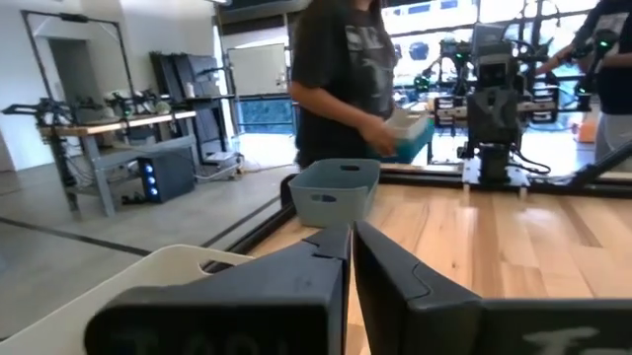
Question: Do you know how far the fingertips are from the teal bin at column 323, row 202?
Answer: 16.9 inches

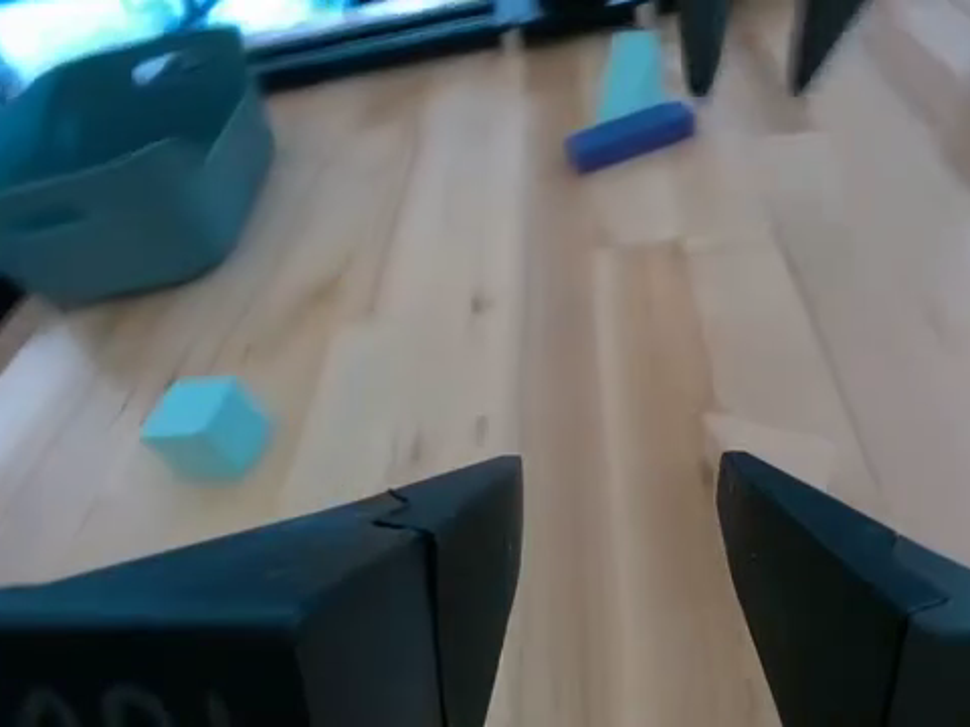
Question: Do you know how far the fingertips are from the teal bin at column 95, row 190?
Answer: 13.1 inches

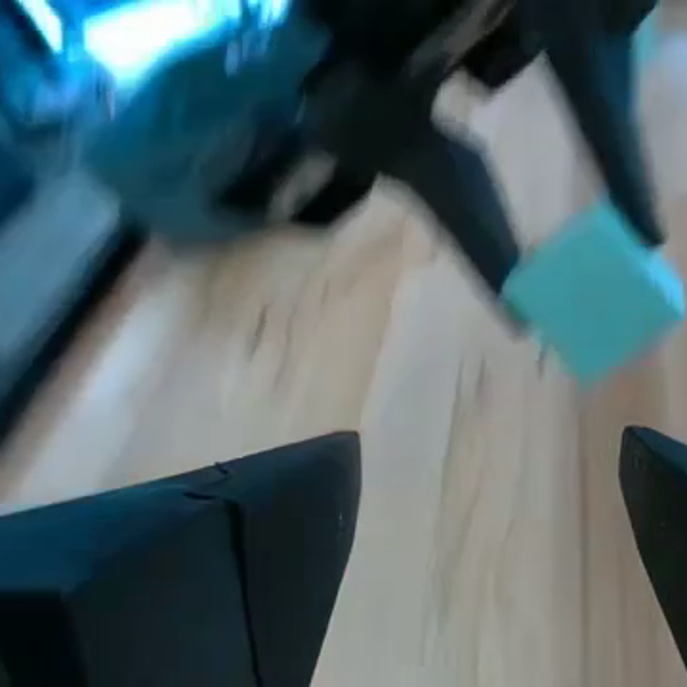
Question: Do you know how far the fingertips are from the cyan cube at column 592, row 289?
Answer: 2.2 inches

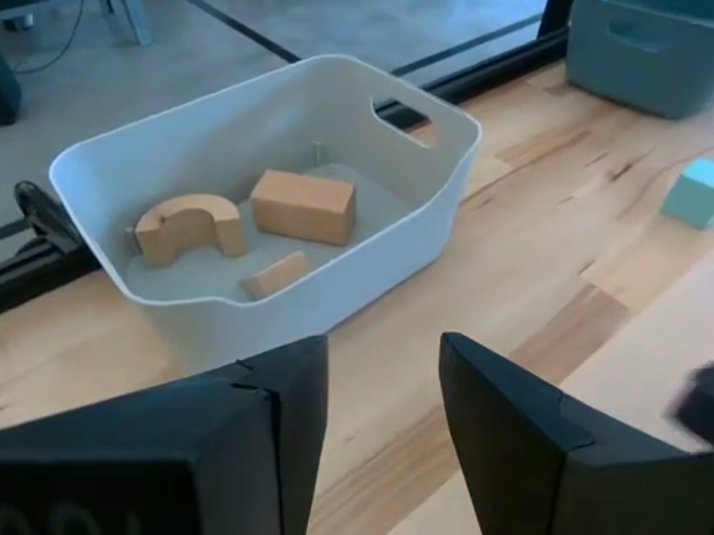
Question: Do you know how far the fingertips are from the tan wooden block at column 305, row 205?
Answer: 7.5 inches

